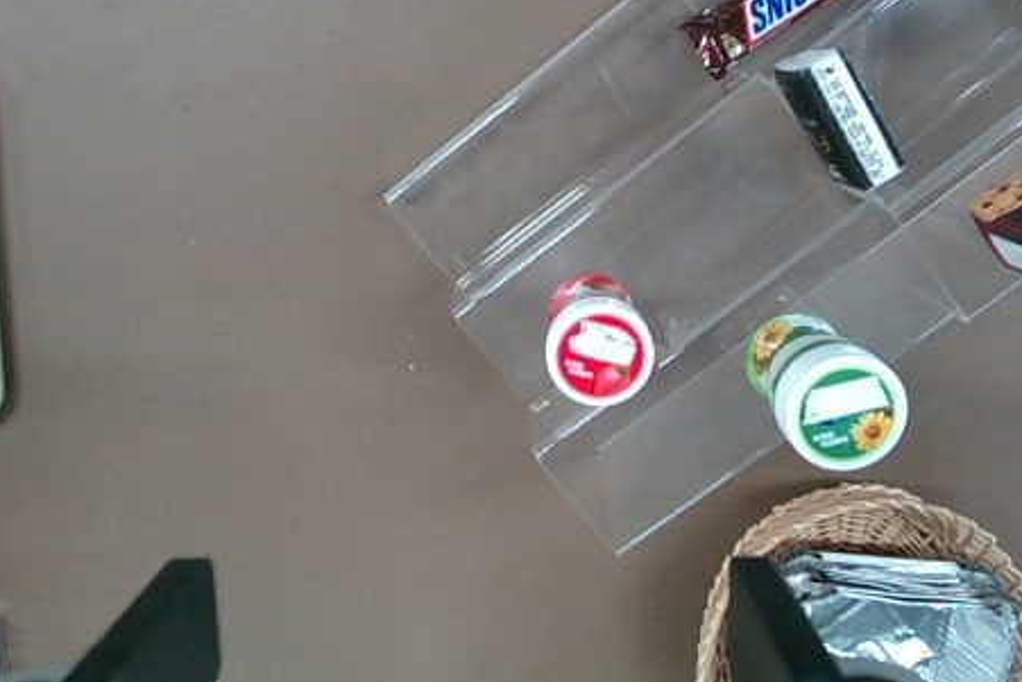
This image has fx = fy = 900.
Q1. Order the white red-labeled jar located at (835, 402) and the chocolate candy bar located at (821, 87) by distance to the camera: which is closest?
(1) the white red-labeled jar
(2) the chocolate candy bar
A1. 1

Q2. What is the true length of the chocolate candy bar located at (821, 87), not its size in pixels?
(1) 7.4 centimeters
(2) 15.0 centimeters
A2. 1

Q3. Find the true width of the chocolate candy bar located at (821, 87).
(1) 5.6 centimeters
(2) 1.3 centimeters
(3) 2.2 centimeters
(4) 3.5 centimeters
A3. 4

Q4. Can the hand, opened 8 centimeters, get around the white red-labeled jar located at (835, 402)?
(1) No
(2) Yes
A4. 2

